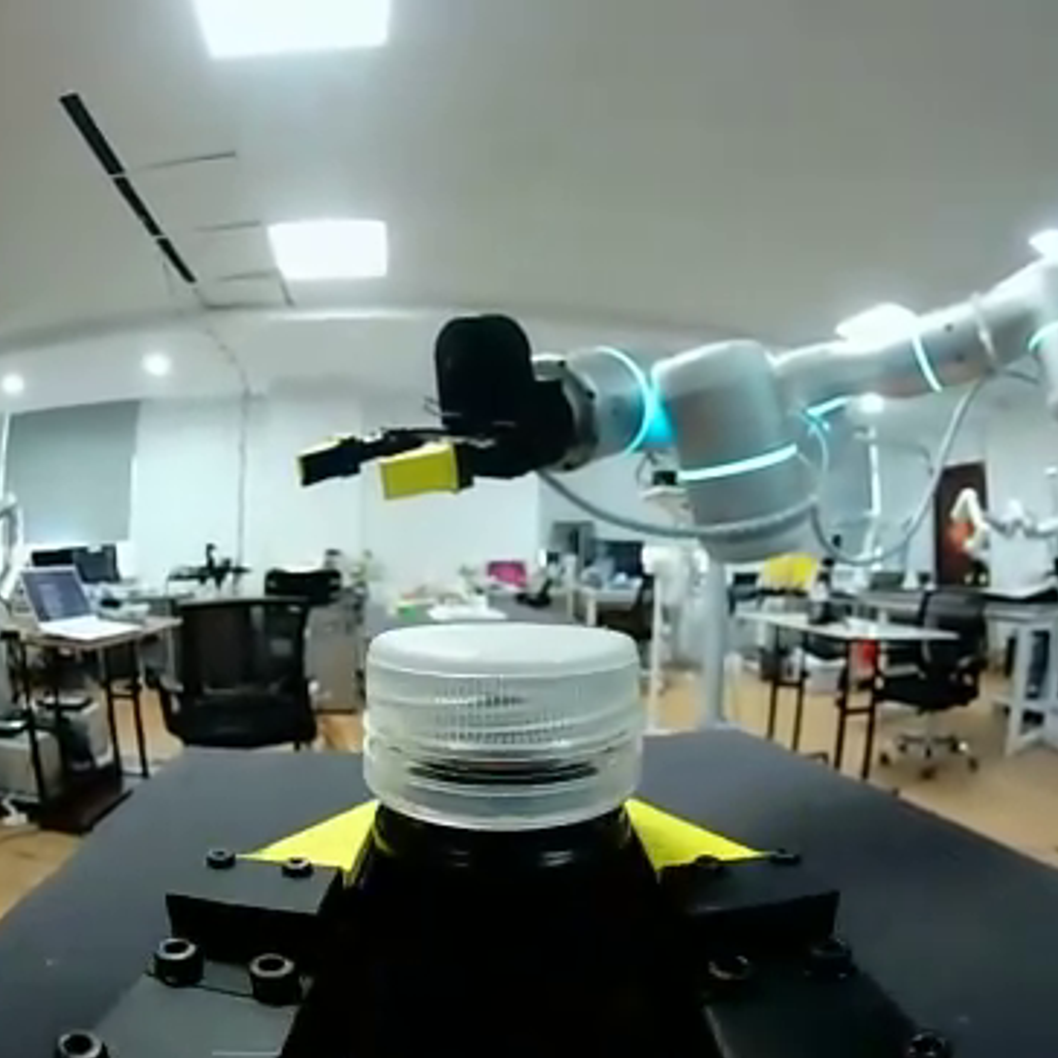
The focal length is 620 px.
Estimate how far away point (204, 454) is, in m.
3.589
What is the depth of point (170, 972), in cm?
6.4
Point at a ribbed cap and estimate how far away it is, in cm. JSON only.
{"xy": [504, 722], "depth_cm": 8.6}
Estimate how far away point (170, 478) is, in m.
3.550
